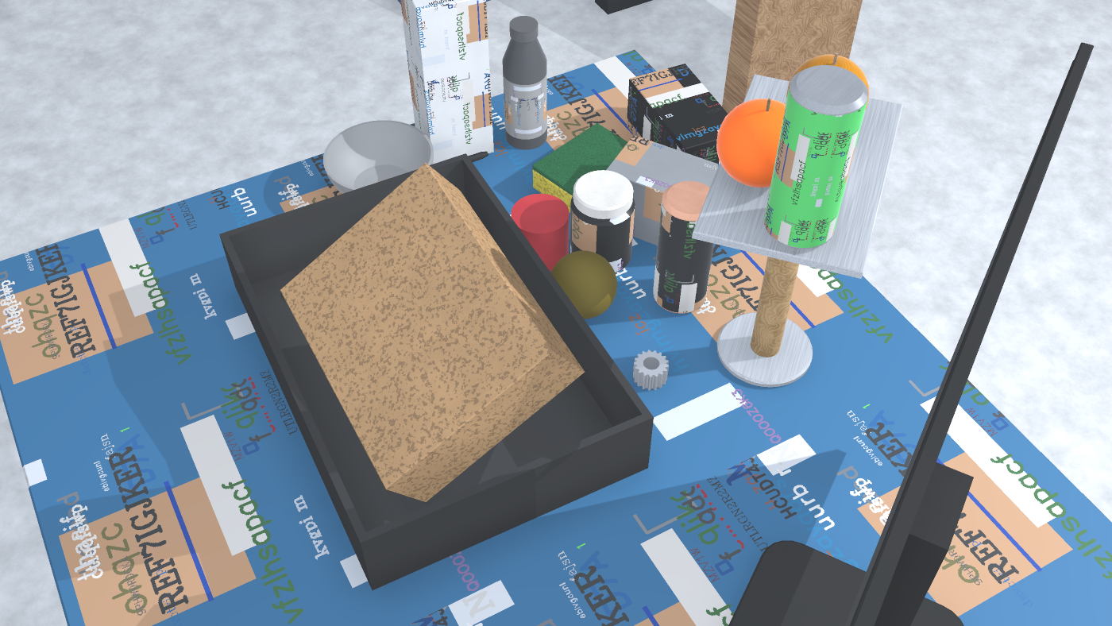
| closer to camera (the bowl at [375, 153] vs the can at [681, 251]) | the can |
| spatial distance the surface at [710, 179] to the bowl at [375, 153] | 14.9 inches |
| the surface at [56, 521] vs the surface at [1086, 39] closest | the surface at [56, 521] |
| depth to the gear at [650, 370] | 41.5 inches |
